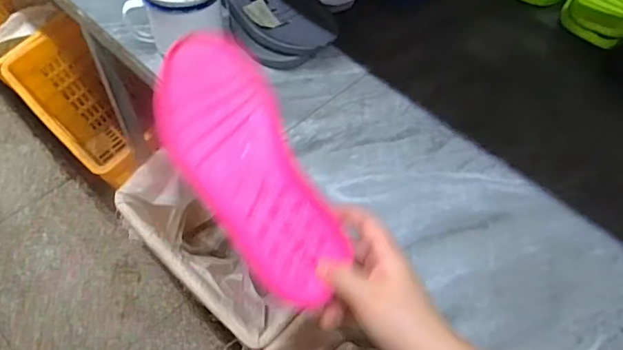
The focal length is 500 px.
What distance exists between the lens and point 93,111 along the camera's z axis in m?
1.56

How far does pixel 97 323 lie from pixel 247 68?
1.25 meters

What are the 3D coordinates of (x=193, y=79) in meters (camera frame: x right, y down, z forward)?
(-0.099, -0.080, 0.418)

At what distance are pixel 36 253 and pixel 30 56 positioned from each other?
0.61 metres

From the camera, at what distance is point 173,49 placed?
41.4 cm

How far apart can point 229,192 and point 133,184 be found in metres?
0.74

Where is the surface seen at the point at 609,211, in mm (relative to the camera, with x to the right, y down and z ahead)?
(379, 47, 632)

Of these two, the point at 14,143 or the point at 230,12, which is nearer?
the point at 230,12

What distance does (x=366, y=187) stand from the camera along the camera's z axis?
60.6 centimetres

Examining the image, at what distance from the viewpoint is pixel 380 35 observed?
785 millimetres

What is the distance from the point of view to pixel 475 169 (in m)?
0.63

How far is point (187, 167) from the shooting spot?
16.33 inches

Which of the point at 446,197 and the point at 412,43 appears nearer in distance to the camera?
the point at 446,197

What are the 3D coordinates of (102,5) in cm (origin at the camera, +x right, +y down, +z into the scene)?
(-32.9, -26.7, 78.1)

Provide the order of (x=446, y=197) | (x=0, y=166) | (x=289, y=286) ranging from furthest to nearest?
(x=0, y=166)
(x=446, y=197)
(x=289, y=286)

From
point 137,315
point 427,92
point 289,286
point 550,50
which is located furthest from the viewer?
point 137,315

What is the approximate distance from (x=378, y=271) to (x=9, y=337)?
141.1 cm

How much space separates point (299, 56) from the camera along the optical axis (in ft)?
2.29

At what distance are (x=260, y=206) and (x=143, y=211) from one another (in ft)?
2.46

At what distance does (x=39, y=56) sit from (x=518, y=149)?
1220 mm

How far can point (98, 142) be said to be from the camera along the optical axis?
1.61m

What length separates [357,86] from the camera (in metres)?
0.70
